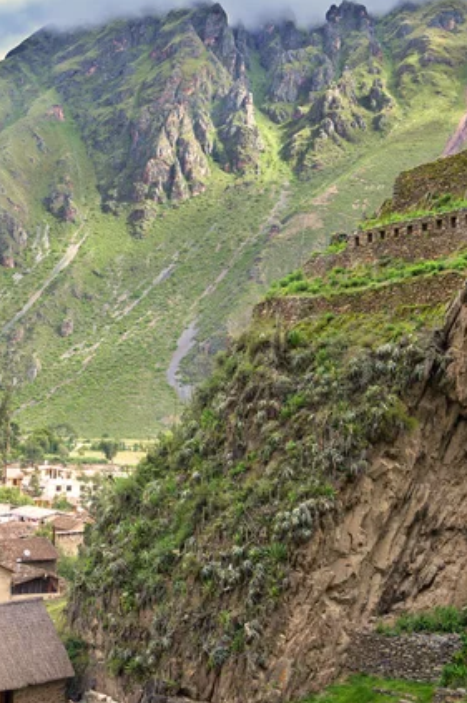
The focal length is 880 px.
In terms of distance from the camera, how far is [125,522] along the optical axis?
124ft

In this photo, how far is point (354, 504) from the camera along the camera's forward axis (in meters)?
28.6

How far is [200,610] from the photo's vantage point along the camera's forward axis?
3075 cm

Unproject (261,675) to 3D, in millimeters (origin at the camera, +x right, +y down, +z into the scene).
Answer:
(861, 9978, 27814)

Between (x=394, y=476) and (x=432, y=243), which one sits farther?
(x=432, y=243)

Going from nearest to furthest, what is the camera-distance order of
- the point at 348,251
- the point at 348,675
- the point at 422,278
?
the point at 348,675, the point at 422,278, the point at 348,251

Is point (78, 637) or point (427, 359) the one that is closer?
point (427, 359)

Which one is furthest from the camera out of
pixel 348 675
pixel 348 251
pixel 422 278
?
pixel 348 251

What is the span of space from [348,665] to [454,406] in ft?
28.7

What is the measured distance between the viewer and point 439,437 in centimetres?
2927

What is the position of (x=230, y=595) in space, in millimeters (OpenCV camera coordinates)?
(-119, 8116, 29855)

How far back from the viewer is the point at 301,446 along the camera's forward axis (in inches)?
1209

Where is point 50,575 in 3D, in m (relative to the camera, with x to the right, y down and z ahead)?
(-11.99, 14.69, 58.38)

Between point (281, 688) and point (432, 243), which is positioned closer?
point (281, 688)

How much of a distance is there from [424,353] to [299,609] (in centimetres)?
909

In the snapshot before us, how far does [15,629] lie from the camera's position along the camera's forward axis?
3638cm

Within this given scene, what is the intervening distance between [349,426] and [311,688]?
8092mm

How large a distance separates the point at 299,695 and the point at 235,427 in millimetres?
10682

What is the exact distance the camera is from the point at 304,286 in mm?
38847

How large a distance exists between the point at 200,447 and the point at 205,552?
18.3ft

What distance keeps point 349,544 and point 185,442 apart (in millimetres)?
11258

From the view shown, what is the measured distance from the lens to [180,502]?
114ft

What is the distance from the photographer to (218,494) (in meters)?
32.9
